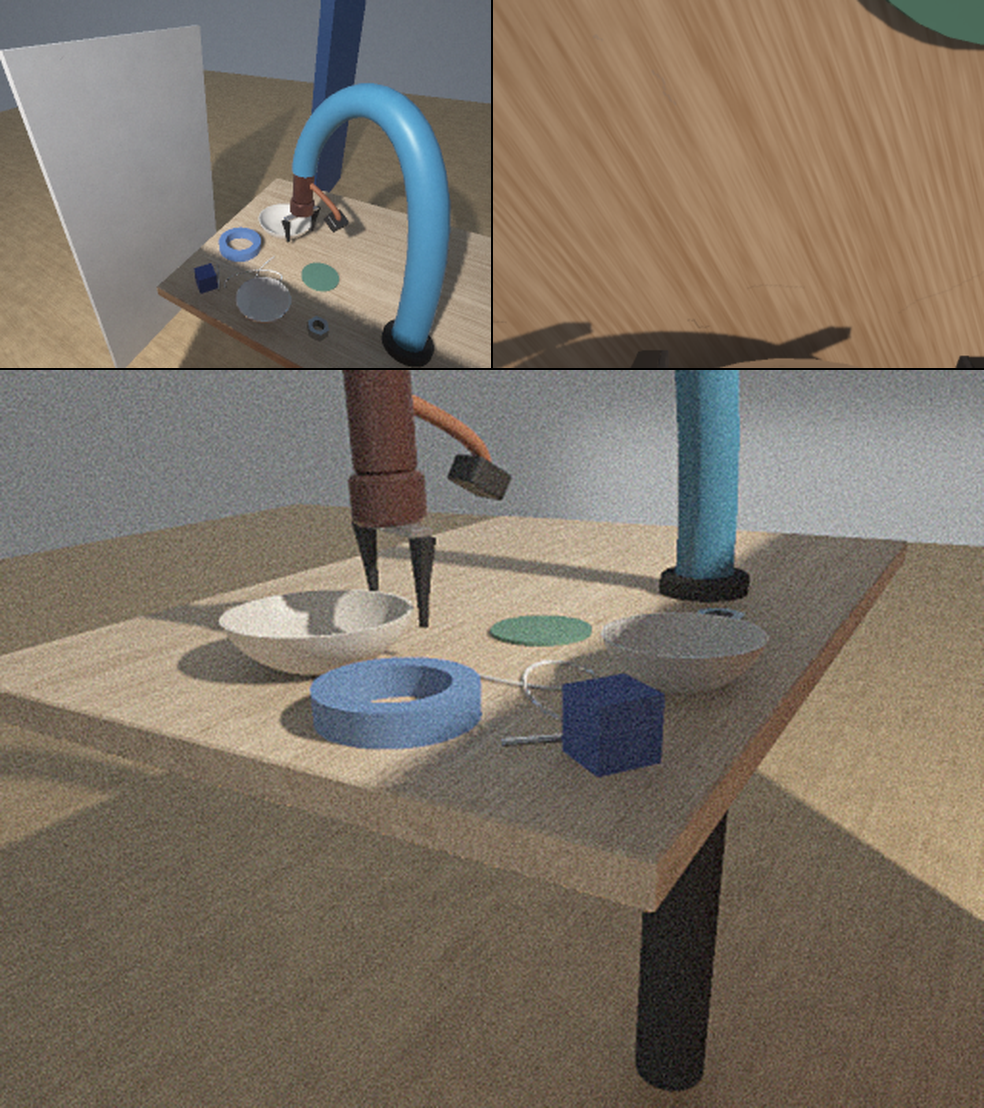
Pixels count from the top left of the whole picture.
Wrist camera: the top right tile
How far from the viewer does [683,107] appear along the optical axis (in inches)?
4.73

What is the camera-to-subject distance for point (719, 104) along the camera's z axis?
120 millimetres

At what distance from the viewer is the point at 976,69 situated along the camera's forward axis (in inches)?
4.54

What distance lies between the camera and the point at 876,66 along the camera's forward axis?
0.115 meters

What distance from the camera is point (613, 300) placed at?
0.145 metres

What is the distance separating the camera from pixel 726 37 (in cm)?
11.4

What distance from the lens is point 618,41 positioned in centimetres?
11.4

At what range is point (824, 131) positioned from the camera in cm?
12.2

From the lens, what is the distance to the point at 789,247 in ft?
0.446
